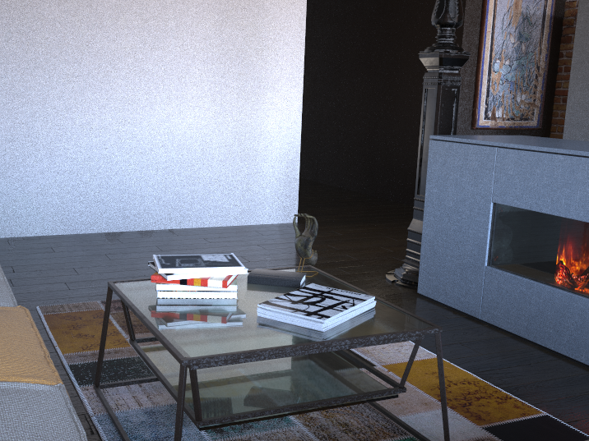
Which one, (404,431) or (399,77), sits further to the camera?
(399,77)

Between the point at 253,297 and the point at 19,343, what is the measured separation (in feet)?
2.36

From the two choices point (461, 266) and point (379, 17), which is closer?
point (461, 266)

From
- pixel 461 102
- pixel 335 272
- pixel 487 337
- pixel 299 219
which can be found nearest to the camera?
pixel 487 337

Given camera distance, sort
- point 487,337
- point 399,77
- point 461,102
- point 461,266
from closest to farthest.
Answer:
1. point 487,337
2. point 461,266
3. point 461,102
4. point 399,77

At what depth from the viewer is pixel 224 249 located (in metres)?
4.82

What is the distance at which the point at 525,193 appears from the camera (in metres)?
3.19

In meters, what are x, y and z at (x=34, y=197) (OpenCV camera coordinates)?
(-1.80, -0.16, 4.94)

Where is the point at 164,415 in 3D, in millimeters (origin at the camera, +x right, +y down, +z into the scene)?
(-417, 625, 2296)

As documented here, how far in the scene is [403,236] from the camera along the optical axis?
553cm

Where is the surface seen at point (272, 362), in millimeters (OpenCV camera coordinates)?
(-69, 449, 2289)

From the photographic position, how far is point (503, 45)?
21.3ft

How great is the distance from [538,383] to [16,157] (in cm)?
363

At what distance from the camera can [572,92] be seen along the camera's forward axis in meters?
5.87

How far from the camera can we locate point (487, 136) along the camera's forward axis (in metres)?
3.78

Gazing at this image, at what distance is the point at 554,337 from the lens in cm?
307

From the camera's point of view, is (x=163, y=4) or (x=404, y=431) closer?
(x=404, y=431)

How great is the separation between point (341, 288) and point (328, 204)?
15.1 ft

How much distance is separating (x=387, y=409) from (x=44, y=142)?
3.40 m

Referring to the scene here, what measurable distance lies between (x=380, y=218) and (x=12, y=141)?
3.06 metres

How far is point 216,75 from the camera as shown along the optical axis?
17.7 feet

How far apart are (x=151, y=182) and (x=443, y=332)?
2.76 meters

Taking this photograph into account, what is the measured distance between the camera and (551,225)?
3094mm
